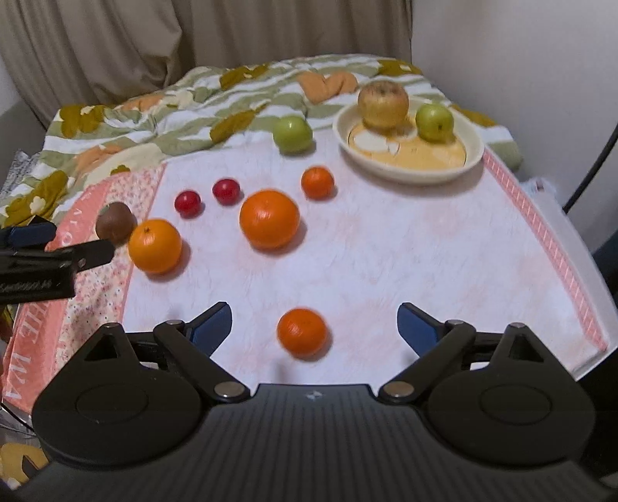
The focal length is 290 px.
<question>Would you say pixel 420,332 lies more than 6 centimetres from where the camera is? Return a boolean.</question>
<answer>true</answer>
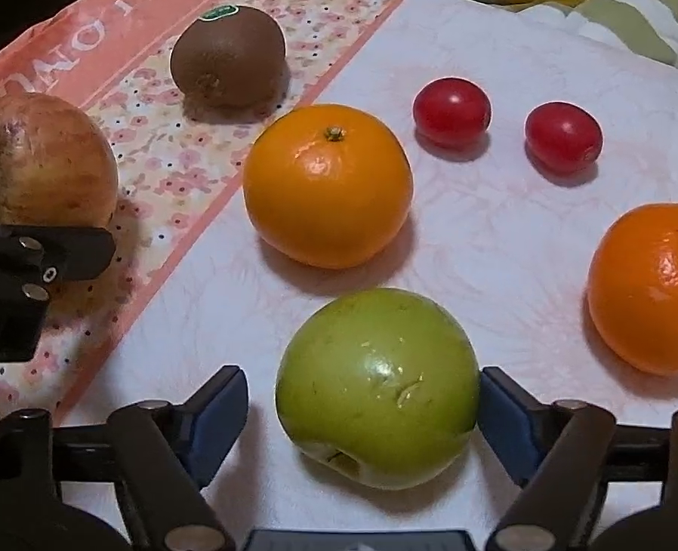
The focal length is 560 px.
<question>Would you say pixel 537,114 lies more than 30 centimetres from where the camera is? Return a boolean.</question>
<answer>false</answer>
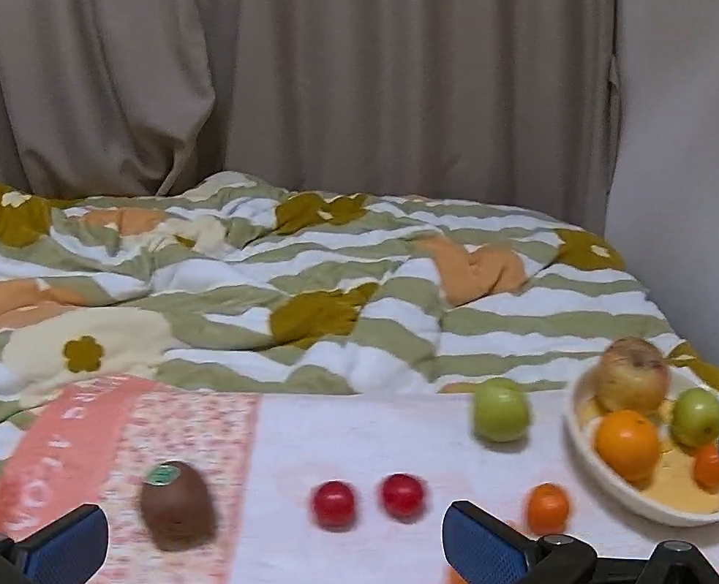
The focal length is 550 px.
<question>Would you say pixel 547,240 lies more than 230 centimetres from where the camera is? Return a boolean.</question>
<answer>false</answer>
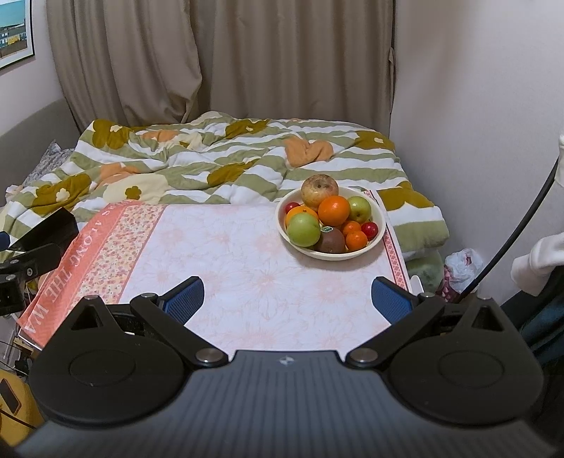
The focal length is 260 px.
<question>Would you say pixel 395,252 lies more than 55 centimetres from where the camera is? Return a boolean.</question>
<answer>false</answer>
